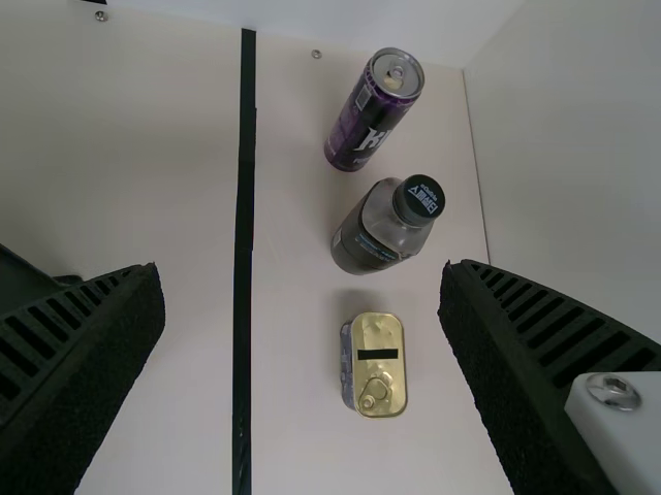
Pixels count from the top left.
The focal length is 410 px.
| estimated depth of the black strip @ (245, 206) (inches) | 17.8 |
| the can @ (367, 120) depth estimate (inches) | 15.7 |
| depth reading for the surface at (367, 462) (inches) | 16.3 |
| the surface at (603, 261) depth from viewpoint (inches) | 14.9 |
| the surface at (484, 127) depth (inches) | 21.6 |
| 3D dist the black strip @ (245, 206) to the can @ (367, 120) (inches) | 6.4 |
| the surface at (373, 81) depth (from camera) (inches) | 14.3 |
